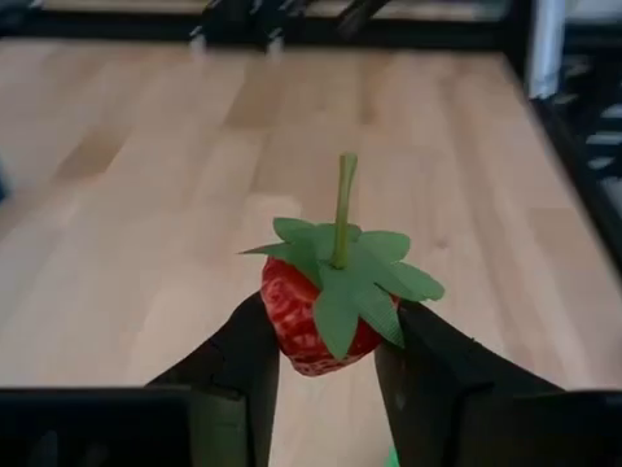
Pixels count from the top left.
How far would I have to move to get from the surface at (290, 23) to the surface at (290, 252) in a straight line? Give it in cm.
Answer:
55.8
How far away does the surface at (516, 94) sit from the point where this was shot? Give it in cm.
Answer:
49.3
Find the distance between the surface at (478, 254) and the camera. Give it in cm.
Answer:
32.0
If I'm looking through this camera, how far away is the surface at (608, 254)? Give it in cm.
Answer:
32.3
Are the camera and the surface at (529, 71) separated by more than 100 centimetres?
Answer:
No.
